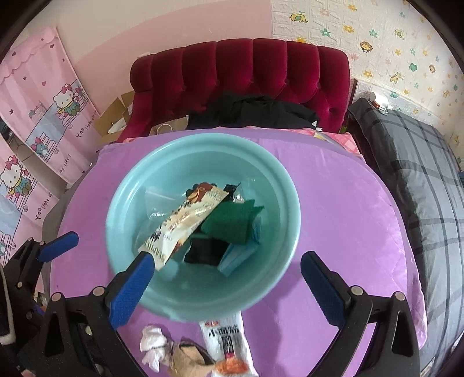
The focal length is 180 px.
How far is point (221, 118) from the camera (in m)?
0.689
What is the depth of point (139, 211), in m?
0.271
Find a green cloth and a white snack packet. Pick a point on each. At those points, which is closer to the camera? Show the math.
Green cloth: at (229, 223), depth ≈ 23.8 cm
White snack packet: at (224, 338), depth ≈ 19.9 cm
Depths: 19.9 < 23.8
Closer to the camera: white snack packet
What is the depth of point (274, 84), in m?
0.737
